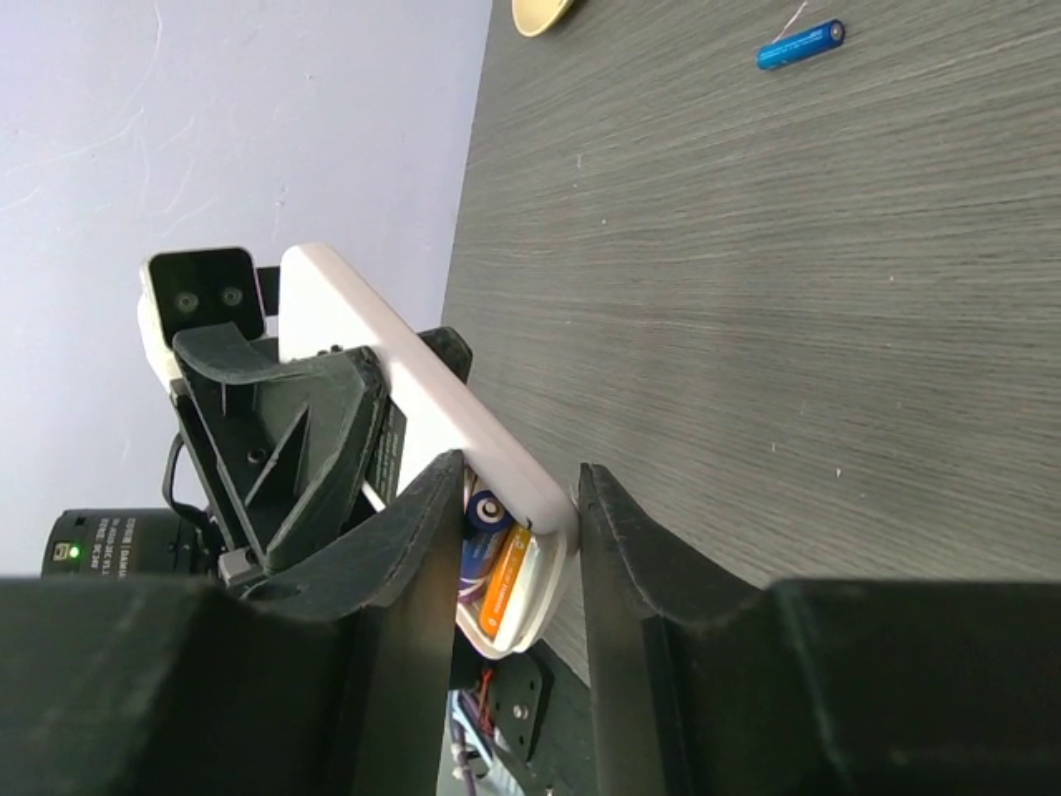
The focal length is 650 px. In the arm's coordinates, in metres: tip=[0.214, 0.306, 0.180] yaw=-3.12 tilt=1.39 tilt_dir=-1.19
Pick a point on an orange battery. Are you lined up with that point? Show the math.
Orange battery: at (506, 571)
Spot straight below the gripper: (946, 515)
Offset right in the image ~ -0.005 m
Offset up in the image ~ -0.021 m
Image right, in the arm's axes = (cos(yaw), sin(yaw)) = (cos(-3.12), sin(-3.12)) = (-1.000, -0.022)
Image up, in the arm's axes = (-sin(yaw), cos(yaw)) = (0.022, -1.000)
Move = offset right * image right + offset up * image up = -0.005 * (-1.000, -0.022) + (-0.021) * (0.022, -1.000) = (0.005, 0.021) m
Target = tip + move = (0.214, 0.306) + (0.005, 0.021) = (0.219, 0.327) m
Distance to move = sqrt(0.005**2 + 0.021**2) = 0.022 m
Lined up (within 0.02 m)? 0.022 >= 0.02, so no
